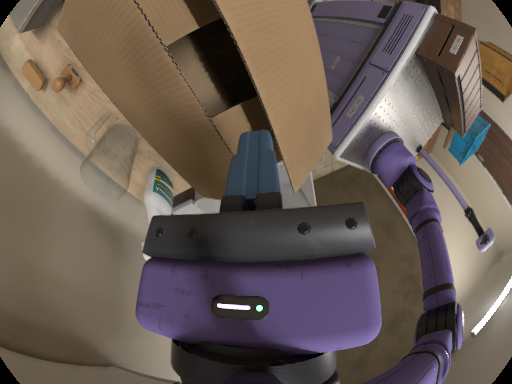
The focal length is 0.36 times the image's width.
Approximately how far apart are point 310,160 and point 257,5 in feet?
0.878

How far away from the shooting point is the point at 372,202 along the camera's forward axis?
1796 mm

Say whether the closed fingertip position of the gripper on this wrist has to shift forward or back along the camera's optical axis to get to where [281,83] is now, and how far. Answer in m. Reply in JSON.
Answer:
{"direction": "forward", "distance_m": 0.064}

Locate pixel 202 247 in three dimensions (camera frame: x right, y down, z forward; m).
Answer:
(-0.020, 0.021, 0.065)

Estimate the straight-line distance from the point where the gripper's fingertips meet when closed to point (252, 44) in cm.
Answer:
11.7

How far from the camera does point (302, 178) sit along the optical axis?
333 mm

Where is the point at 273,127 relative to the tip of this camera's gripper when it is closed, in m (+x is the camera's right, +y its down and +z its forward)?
(0.019, -0.051, 0.087)

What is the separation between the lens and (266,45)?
15.1 cm

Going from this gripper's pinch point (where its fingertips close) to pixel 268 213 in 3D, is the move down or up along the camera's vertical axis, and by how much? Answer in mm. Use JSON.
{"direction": "down", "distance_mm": 37}

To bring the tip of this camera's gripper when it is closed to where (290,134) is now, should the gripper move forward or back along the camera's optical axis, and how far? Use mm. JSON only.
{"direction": "forward", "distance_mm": 120}

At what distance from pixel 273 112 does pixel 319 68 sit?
5.27 inches

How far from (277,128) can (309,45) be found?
0.462ft

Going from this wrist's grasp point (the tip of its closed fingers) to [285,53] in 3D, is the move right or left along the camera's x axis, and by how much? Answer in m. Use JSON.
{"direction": "right", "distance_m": 0.033}

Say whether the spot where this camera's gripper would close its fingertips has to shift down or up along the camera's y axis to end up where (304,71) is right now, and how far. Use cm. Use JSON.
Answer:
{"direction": "up", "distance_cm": 13.9}

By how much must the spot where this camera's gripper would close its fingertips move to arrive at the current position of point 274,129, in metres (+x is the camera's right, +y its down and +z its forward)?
(0.021, -0.049, 0.090)

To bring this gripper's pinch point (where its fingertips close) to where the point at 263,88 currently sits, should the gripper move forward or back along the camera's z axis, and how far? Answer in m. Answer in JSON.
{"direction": "forward", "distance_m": 0.048}

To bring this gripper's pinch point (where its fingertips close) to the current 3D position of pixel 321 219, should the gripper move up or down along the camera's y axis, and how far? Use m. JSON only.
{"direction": "down", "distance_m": 0.039}

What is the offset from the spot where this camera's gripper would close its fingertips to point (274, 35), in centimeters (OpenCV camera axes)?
(1.8, -14.5, 2.3)

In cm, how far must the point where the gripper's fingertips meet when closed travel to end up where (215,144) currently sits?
11.2

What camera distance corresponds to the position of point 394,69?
13.27 inches
